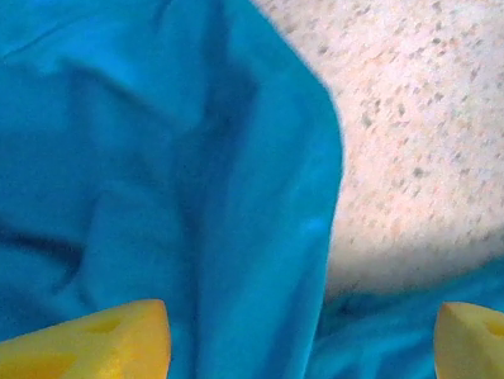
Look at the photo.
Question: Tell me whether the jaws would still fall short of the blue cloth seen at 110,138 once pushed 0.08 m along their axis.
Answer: yep

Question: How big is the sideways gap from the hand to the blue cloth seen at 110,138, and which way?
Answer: left: 7.9 cm

